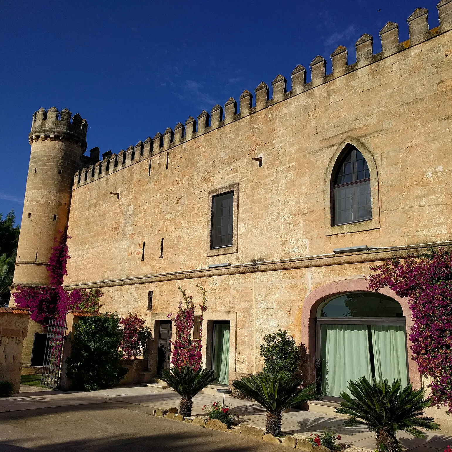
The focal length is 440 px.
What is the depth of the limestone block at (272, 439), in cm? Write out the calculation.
Endpoints: (262, 437), (280, 441)
True span: about 29.0 cm
Apparent span = sqrt((280 - 262)^2 + (441 - 437)^2) = 18 px
Distance = focal length * true span / apparent span = 440 * 29.0 / 18 = 708.9 cm
